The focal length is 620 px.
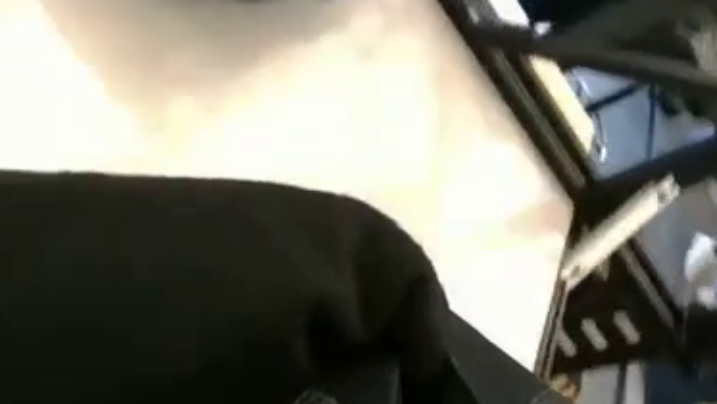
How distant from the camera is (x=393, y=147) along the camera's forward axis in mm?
507

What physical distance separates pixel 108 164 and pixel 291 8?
21.5 centimetres

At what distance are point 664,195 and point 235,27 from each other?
0.479 m

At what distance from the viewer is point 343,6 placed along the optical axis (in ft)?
1.723

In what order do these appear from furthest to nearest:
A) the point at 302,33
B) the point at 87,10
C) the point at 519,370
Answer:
the point at 302,33 > the point at 87,10 > the point at 519,370

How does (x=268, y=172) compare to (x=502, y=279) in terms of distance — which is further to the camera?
(x=502, y=279)

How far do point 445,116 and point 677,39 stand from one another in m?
0.320

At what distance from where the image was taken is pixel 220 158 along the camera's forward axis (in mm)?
371

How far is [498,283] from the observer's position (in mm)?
556

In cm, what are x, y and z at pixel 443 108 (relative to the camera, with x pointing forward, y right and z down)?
(59.0, 7.9, -8.7)

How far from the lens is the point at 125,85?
341 mm

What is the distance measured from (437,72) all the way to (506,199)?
0.142 metres

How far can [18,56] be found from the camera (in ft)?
0.988

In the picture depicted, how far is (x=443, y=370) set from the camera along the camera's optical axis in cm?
8.3

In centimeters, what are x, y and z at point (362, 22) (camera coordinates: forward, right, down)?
(54.0, 0.3, -15.3)

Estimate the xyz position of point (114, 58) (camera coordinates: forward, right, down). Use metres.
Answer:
(0.341, -0.133, -0.078)

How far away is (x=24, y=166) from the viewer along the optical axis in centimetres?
28.3

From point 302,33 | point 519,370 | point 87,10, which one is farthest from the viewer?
point 302,33

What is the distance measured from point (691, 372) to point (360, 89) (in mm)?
595

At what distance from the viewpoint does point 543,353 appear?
1.874 feet

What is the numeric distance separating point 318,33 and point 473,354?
1.418 ft

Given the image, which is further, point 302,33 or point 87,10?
point 302,33

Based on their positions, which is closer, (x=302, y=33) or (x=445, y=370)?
(x=445, y=370)
